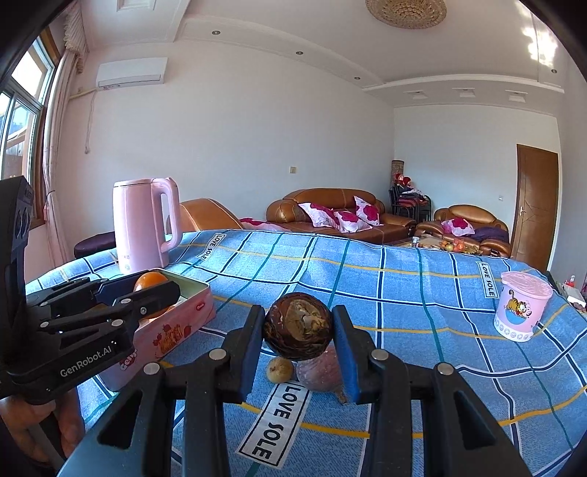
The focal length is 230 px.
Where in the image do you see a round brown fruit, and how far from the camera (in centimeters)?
(298, 326), 10.7 centimeters

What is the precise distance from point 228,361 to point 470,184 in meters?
4.350

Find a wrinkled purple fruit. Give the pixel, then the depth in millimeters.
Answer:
[323,368], 167 millimeters

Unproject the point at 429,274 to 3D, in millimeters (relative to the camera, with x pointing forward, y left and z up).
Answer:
(371, -251, -41)

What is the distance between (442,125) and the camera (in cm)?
305.7

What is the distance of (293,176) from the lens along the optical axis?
2.858 meters

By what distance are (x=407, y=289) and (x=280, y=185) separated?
8.591 ft

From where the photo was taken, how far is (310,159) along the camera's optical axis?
2.948 m

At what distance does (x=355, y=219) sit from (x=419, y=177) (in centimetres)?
221.0

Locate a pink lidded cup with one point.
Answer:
(522,308)

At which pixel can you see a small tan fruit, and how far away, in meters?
[280,369], 0.190 meters

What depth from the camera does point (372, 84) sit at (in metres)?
2.969

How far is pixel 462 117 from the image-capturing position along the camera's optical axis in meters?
2.677

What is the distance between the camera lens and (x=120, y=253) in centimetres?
41.1

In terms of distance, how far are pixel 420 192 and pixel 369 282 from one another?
13.161 ft

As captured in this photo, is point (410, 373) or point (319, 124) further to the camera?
point (319, 124)

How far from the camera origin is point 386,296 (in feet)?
1.151

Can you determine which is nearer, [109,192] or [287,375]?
[287,375]

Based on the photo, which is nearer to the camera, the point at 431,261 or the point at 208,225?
the point at 431,261

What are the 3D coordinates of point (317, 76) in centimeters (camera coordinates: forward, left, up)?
(263.6, -32.4, 266.8)

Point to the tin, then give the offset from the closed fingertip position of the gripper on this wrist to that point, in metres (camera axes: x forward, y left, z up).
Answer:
(183, 322), offset (0.115, 0.140, -0.050)

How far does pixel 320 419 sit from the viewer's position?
15.4cm
